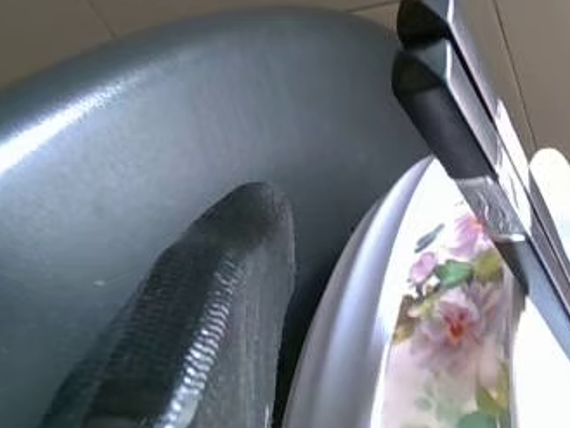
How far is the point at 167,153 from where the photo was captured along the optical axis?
139mm

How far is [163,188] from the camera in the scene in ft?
0.454

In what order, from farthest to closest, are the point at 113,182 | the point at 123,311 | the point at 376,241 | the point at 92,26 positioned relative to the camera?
the point at 92,26, the point at 376,241, the point at 113,182, the point at 123,311

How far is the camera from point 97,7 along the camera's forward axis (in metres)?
0.460

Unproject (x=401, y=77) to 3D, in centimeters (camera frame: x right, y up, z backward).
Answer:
(1.5, 1.8, -8.9)

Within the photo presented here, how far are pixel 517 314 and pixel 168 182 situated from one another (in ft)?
0.245

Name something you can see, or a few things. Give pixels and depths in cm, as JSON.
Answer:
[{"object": "chopsticks", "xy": [466, 134], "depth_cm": 9.1}]

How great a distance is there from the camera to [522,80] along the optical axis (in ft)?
1.288

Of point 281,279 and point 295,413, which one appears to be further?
point 295,413

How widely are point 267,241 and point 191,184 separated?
57 millimetres

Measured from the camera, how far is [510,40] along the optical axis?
37.4cm

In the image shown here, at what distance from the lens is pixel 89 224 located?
12.5cm

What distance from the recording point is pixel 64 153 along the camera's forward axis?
0.402 feet

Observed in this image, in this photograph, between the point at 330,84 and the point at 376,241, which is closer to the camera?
the point at 376,241

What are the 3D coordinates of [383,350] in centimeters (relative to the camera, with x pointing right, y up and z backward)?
(1.9, -2.6, -13.6)

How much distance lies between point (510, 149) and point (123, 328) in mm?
63

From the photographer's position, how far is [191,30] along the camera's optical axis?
14.9 centimetres

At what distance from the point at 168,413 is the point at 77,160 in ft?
0.238
